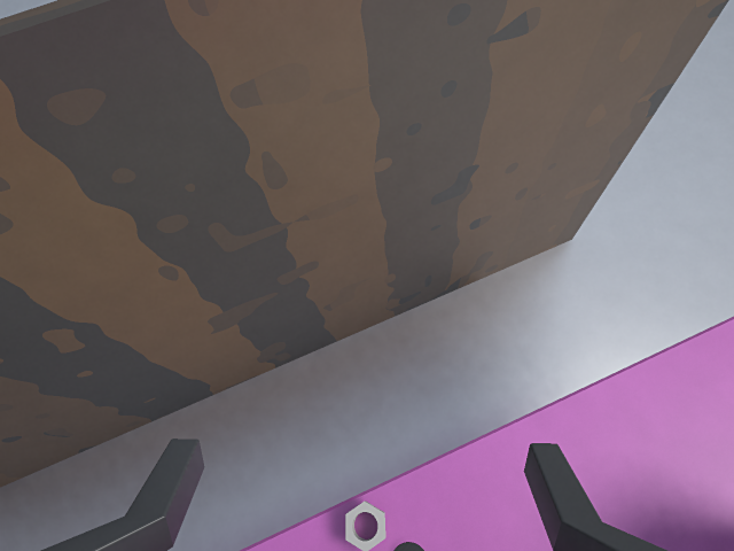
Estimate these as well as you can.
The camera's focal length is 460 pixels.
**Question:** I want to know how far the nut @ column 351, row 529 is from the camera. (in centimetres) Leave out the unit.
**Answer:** 30.3

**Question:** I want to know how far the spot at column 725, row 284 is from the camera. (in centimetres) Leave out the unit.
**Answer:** 110.4

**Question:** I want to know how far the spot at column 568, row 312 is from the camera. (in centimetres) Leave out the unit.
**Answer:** 110.3

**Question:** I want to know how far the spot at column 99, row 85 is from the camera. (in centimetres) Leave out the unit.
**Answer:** 37.2

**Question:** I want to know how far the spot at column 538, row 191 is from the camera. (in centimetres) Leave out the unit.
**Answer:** 86.4

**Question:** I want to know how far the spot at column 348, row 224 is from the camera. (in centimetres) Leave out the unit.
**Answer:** 69.5

